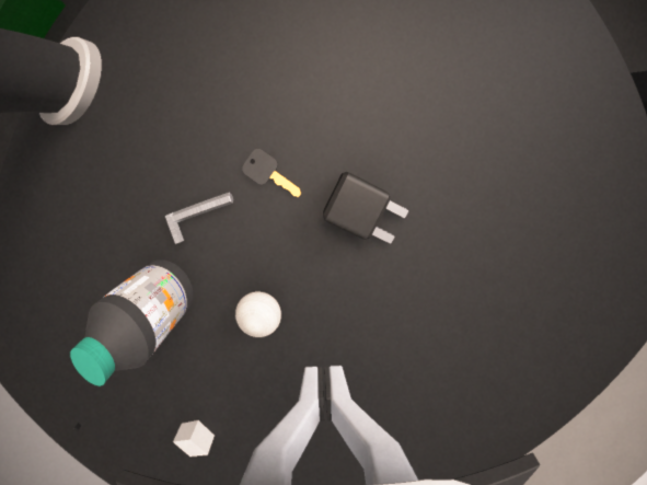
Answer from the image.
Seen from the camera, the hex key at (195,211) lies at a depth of 21.8 cm.
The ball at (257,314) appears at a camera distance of 21.4 cm.
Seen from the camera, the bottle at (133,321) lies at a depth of 16.0 cm.
